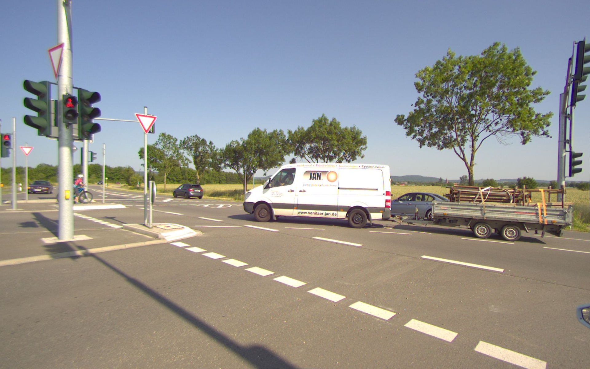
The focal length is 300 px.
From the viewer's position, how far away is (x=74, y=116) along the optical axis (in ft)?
22.8

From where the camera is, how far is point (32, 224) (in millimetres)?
8910

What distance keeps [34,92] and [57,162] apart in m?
1.48

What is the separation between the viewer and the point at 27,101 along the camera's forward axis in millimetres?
6312

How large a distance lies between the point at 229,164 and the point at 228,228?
3824 centimetres

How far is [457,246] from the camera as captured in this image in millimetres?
7812

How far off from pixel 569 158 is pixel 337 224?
11.9 meters

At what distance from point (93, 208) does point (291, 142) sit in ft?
70.7

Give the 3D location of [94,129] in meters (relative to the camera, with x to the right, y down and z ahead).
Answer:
(-4.93, -1.34, 7.36)

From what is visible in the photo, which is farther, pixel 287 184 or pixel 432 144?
pixel 432 144

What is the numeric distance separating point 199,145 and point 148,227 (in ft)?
151

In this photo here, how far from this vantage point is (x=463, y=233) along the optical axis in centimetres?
1001

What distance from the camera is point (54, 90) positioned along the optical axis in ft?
21.9

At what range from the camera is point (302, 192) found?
11.5 meters

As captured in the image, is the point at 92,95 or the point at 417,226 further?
the point at 417,226

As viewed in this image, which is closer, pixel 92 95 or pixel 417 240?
pixel 92 95

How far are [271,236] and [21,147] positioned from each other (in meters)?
18.4

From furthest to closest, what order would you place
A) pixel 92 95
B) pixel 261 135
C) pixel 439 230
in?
pixel 261 135
pixel 439 230
pixel 92 95

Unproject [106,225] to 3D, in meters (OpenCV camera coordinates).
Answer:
(-5.65, 1.11, 8.95)

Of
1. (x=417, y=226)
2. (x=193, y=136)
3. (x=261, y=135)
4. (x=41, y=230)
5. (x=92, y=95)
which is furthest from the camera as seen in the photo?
(x=193, y=136)

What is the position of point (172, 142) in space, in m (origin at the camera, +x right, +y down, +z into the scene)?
(-27.24, -9.18, 65.84)

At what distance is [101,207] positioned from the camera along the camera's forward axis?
49.3 ft

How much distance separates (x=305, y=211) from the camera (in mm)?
11445
